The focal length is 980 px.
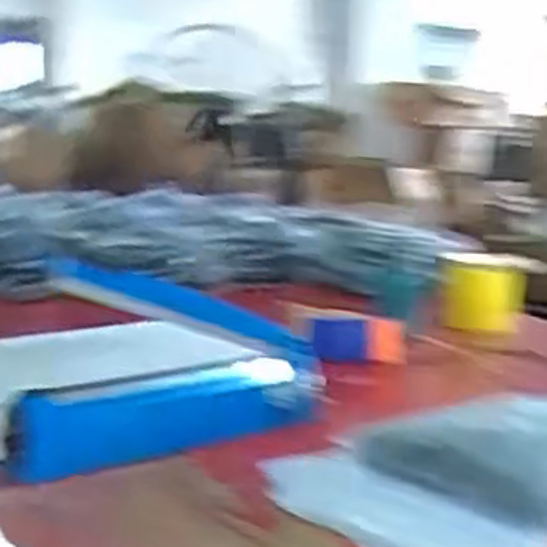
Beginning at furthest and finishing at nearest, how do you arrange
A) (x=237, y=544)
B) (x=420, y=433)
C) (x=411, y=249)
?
(x=411, y=249), (x=420, y=433), (x=237, y=544)

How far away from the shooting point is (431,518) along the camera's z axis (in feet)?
3.102

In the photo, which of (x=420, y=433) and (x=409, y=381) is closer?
(x=420, y=433)

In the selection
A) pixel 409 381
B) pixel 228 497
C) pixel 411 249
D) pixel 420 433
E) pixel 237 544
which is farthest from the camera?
pixel 411 249

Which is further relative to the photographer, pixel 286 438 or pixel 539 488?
pixel 286 438

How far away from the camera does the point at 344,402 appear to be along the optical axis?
1.423m

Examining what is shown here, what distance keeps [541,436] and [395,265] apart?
3.329 feet

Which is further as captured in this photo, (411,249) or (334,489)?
(411,249)

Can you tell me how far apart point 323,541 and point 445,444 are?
0.243 meters

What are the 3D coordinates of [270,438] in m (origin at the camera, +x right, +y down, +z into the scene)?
(-0.003, 0.199, 1.171)

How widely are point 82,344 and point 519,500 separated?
68.3 centimetres

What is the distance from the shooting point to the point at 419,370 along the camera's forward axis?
1522 millimetres

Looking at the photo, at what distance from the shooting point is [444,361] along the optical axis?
1.594 m

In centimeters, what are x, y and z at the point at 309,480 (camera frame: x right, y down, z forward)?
(3.9, 22.2, 103.6)

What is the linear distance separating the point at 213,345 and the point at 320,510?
1.306 ft

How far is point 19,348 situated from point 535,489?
0.763 metres

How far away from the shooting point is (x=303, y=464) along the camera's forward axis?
106.9 centimetres

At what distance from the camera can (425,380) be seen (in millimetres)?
1505

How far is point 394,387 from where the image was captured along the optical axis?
147.6 cm

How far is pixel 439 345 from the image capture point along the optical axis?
167.9 cm

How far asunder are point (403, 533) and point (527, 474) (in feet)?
0.507

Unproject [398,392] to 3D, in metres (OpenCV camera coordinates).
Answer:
(0.191, 0.182, 1.475)

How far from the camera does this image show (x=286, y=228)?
2.212m
